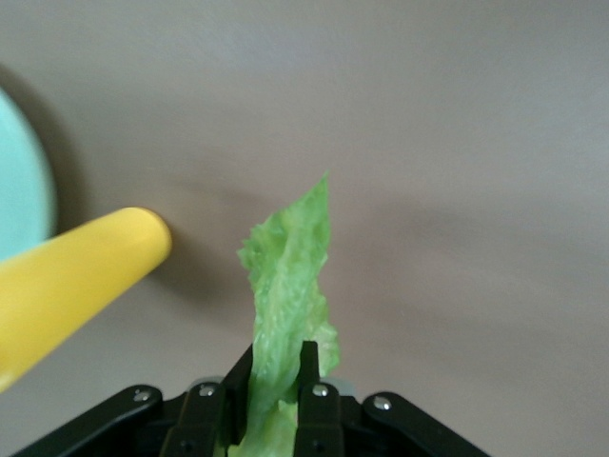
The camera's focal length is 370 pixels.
Operator: I want to know how far the leaf at pixel [285, 287] is from the surface at [173, 317].
Robot: 184 millimeters.
Operator: Quick one: depth of the leaf at pixel [285, 287]?
Robot: 136 millimeters.
Operator: What's the camera depth reading for the surface at [509, 32]?
Robot: 199 millimeters.
Operator: Can you tell how far the surface at [173, 317] is from the camera?
Robot: 286 millimeters.
Operator: Between the surface at [272, 194] and the surface at [115, 329], which is further from where the shot was taken?
Robot: The surface at [115, 329].
Operator: Range to the surface at [585, 17]?
Robot: 192 millimeters.
Operator: What distance separates the surface at [407, 308] from the camera?
Robot: 255 millimeters.
Operator: Checking: how far is the surface at [448, 184] from my camera right now?
Robot: 227 millimeters.
